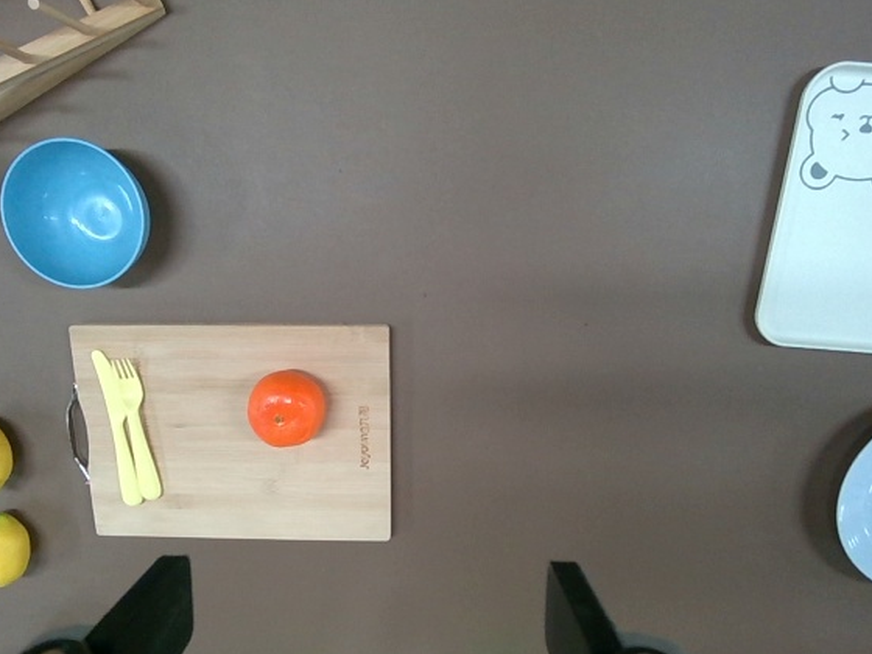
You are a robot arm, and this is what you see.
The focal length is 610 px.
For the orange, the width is 7.8 centimeters.
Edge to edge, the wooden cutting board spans 32.4 centimeters.
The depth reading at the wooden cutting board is 65.1 centimeters.
